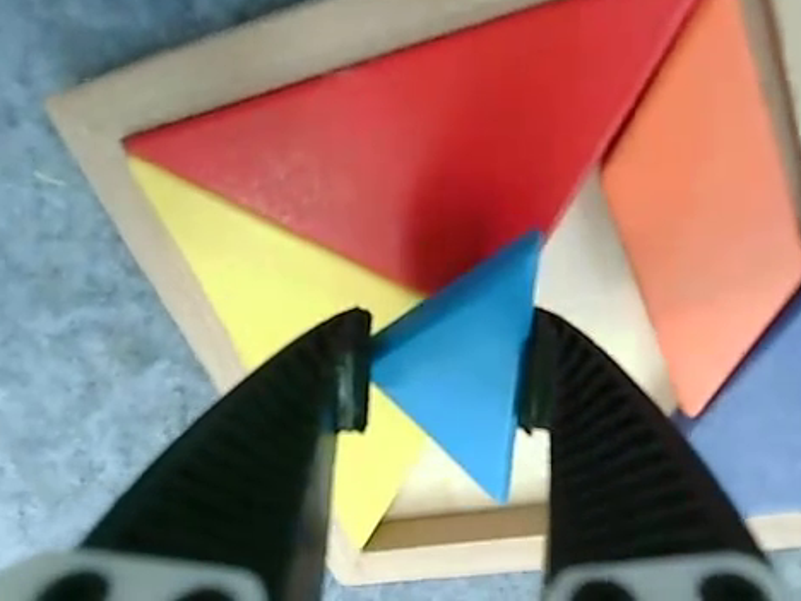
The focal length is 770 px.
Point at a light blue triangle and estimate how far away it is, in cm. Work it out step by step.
Position in the image: (461, 362)
Endpoints: (373, 346), (522, 367)
Span in pixels = sqrt((522 - 373)**2 + (367 - 346)**2) = 150 px
Real span ~ 2.2 cm
Depth = focal length * real span / span in pixels = 770 * 2.2 / 150 = 11.3 cm
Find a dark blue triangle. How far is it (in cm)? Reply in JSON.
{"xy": [784, 413], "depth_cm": 13.1}
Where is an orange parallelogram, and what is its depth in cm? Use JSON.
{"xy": [709, 192], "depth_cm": 11.5}
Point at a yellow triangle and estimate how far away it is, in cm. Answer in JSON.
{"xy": [264, 267], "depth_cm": 13.5}
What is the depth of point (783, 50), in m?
0.105
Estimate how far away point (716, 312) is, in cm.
12.4
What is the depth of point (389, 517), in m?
0.166
